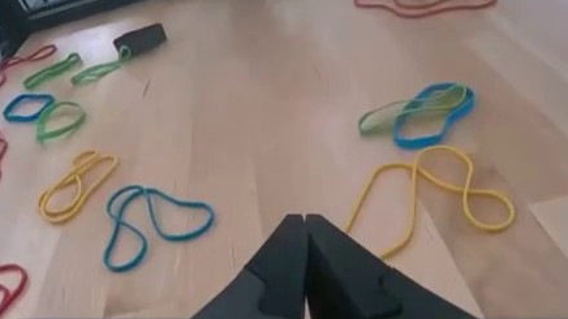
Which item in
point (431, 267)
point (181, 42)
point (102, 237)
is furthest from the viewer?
point (181, 42)

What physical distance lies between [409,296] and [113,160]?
31.6 centimetres

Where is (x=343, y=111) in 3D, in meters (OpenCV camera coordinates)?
(0.044, -0.036, 0.322)

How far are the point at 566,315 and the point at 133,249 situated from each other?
0.23m

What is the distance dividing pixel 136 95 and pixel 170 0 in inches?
10.24

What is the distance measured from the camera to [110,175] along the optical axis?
0.33 metres

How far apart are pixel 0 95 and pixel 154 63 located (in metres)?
0.20

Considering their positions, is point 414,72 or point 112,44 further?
point 112,44

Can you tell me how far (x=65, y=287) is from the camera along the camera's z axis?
0.25m

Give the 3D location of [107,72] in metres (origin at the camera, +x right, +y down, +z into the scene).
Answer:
(-0.201, -0.099, 0.474)

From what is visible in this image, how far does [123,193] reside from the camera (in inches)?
12.00

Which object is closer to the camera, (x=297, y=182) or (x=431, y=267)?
(x=431, y=267)

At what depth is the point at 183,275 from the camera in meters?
0.24

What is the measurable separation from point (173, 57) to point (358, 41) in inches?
7.90

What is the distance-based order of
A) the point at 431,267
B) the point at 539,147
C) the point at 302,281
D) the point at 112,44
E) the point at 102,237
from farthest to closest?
the point at 112,44 → the point at 102,237 → the point at 539,147 → the point at 431,267 → the point at 302,281

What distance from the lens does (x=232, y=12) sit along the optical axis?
52.3 cm

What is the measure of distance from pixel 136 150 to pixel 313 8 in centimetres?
26.2

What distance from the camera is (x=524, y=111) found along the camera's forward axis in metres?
0.28

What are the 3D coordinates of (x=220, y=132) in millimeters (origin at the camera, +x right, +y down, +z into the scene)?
(-51, -22, 337)

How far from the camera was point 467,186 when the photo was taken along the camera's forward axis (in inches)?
9.51

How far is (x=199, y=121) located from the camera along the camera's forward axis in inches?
13.94

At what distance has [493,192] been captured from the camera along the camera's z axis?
237 mm

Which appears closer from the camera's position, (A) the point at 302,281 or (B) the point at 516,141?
(A) the point at 302,281
